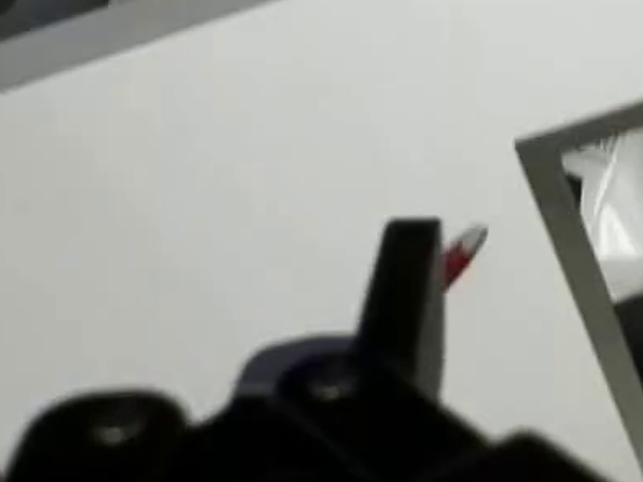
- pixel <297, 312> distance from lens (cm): 65
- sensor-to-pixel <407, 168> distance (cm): 58
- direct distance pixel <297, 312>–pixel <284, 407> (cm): 53
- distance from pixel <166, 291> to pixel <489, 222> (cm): 17
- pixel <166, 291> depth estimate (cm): 63
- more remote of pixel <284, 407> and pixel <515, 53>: pixel <515, 53>
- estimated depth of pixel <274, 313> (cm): 65
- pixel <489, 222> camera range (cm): 61
